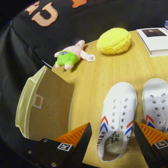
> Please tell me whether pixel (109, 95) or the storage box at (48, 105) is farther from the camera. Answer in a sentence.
As for pixel (109, 95) and the storage box at (48, 105), the farther away is the storage box at (48, 105).
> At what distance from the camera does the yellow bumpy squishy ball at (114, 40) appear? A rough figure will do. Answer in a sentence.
The z-distance from the camera to the yellow bumpy squishy ball at (114, 40) is 296 mm.
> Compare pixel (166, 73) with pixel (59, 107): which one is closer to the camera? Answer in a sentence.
In the depth comparison of pixel (166, 73) and pixel (59, 107), the closer one is pixel (166, 73).
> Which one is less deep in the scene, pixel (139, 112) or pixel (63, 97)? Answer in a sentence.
In the comparison between pixel (139, 112) and pixel (63, 97), the closer to the camera is pixel (139, 112).
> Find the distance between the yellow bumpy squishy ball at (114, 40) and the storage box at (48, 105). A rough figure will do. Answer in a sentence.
The real-world distance between the yellow bumpy squishy ball at (114, 40) and the storage box at (48, 105) is approximately 347 mm.
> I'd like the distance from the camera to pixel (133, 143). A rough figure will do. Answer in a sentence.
The estimated depth of pixel (133, 143) from the camera is 143 mm.
